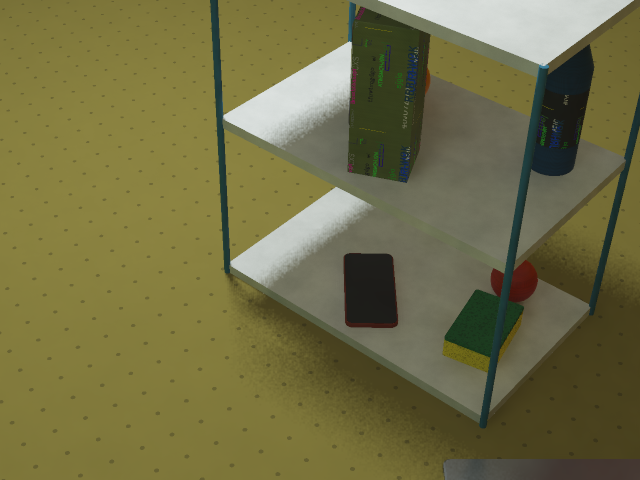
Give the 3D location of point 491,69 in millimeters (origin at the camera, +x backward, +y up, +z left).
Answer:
(-2021, 318, -320)

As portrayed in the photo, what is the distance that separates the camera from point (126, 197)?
1.70 metres

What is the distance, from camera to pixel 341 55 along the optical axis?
5.017 feet

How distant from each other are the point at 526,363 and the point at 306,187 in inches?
19.37

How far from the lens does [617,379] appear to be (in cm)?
141.9

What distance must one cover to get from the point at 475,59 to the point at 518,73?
89 millimetres

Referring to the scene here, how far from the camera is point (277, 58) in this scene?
203.9 centimetres

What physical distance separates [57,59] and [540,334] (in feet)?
3.52

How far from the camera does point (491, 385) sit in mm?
1302

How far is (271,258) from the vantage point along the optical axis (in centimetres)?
157.3

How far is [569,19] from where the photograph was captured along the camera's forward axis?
1098 millimetres

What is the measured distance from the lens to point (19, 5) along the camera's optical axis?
218.3cm

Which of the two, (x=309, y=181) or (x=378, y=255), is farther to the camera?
(x=309, y=181)

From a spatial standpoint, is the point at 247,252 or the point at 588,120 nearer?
the point at 247,252

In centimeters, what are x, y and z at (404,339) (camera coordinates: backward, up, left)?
(-144.9, -13.3, -11.3)

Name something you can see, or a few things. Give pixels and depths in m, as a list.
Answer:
- sponge (479,330): 1.415 m
- phone (370,291): 1.509 m

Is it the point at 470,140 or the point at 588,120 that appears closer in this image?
the point at 470,140

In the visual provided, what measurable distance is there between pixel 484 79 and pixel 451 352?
0.74m
